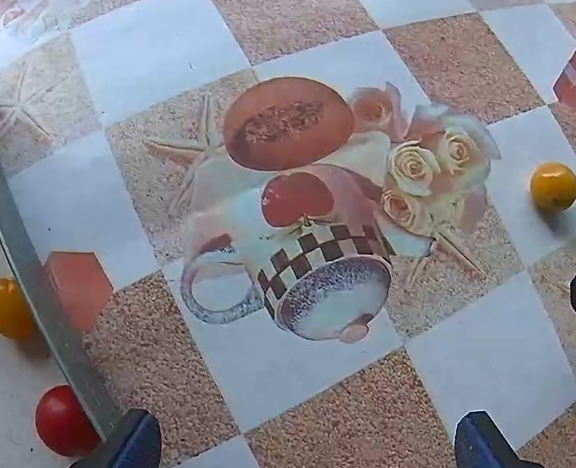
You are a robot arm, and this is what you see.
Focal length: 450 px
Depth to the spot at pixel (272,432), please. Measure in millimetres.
~146 mm

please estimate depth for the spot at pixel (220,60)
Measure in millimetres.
~186 mm

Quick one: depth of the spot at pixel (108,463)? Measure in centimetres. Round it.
~8 cm

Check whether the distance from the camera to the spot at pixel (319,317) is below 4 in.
Nope

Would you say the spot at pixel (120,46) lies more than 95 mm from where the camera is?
Yep

